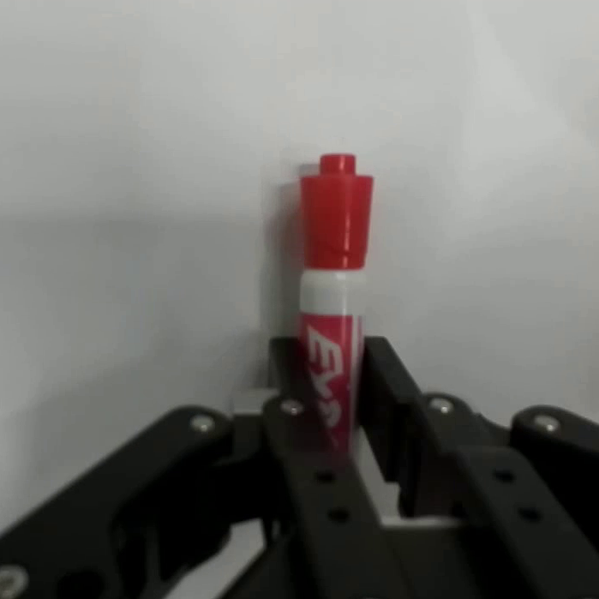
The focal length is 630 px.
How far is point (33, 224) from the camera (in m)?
0.173
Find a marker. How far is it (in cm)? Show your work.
Position in the image: (335, 191)
Edges: (300, 302), (363, 303)
Span in pixels = sqrt((363 - 300)^2 + (303 - 302)^2) = 63 px
Real span ≈ 1.6 cm
Depth = focal length * real span / span in pixels = 630 * 1.6 / 63 = 16.0 cm
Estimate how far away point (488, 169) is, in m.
0.173
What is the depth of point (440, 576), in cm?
8.6
